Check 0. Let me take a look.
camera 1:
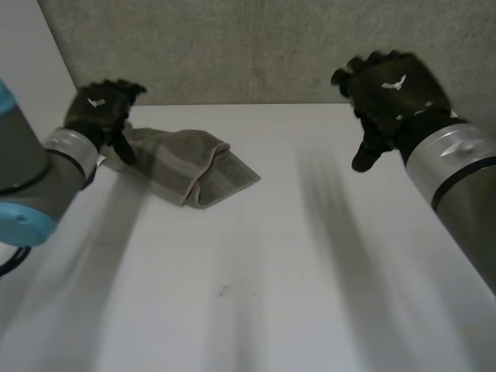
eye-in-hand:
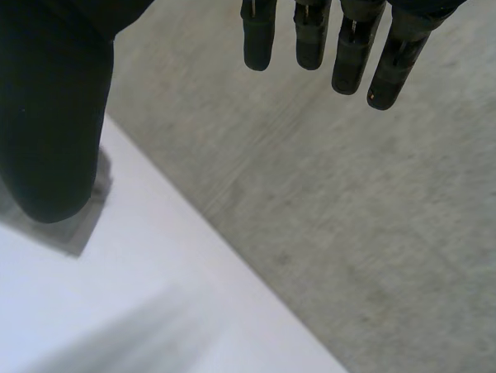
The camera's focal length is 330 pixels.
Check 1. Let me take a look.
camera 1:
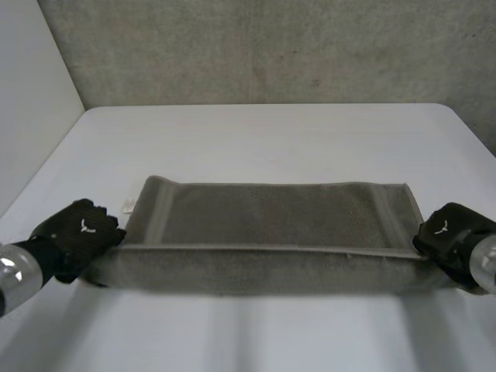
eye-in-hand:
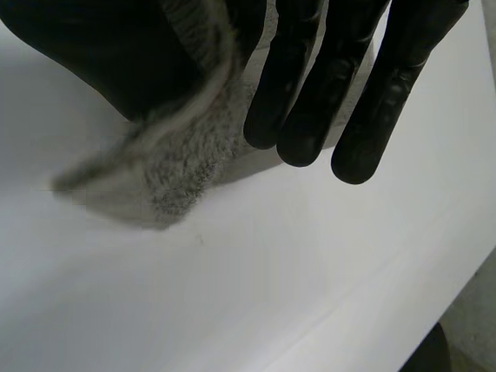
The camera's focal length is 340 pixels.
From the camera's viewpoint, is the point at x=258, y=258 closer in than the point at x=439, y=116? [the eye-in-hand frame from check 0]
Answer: No.
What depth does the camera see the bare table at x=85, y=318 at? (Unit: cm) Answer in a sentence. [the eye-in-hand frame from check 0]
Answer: In camera coordinates, the bare table at x=85, y=318 has a depth of 35.3 cm.
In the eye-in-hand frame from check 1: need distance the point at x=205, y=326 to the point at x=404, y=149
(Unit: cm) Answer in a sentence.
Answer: The vector from the point at x=205, y=326 to the point at x=404, y=149 has a length of 30.5 cm.
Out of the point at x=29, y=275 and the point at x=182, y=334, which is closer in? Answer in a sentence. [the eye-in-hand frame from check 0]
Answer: Between the point at x=29, y=275 and the point at x=182, y=334, the one more in the foreground is the point at x=29, y=275.
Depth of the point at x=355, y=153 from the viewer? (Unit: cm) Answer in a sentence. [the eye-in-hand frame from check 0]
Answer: The z-distance from the camera to the point at x=355, y=153 is 65.9 cm.
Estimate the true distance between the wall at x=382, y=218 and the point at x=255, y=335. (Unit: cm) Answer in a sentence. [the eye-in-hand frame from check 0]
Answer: Taking depth into account, the wall at x=382, y=218 and the point at x=255, y=335 are 32.9 cm apart.
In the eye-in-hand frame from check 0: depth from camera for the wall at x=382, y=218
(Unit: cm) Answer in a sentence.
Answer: Looking through the camera, the wall at x=382, y=218 is about 64.5 cm away.
